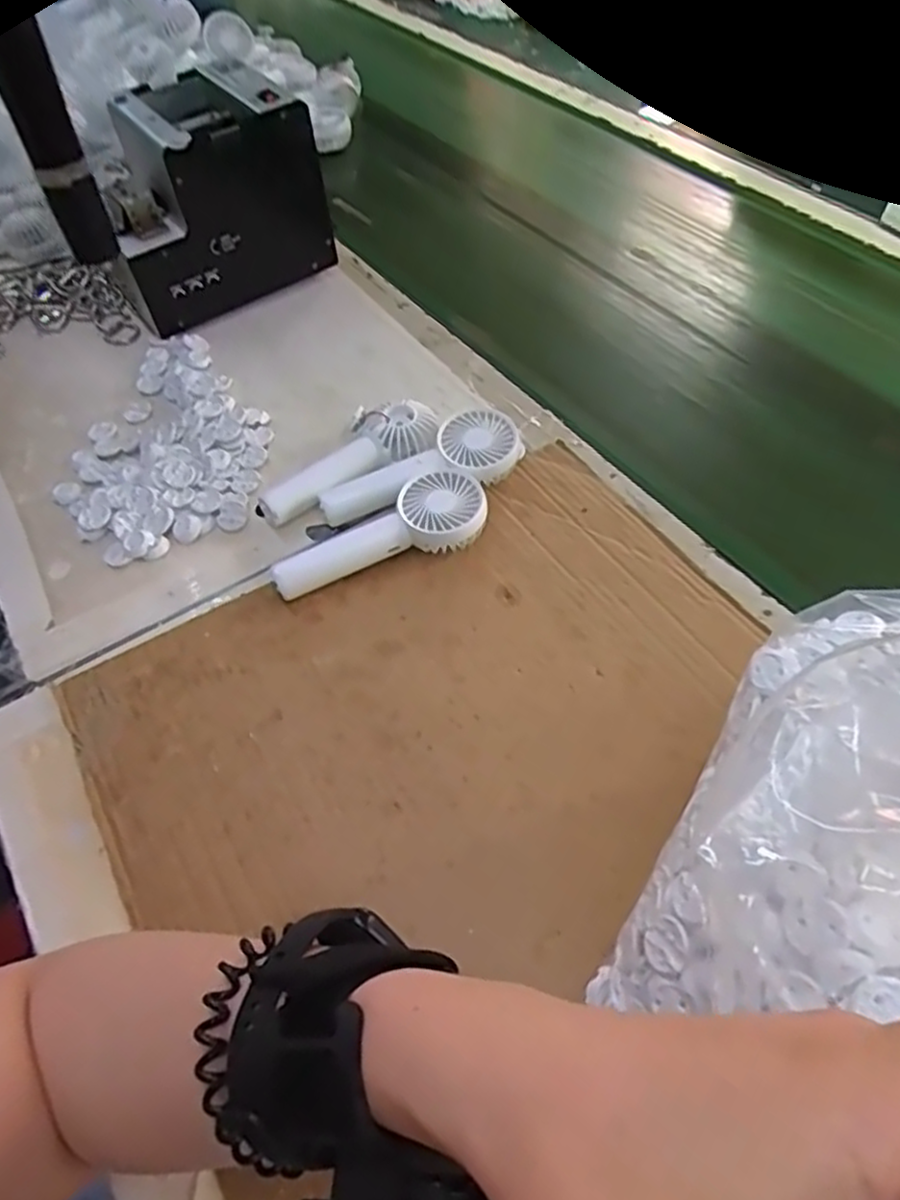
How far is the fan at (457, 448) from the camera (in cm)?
50.8
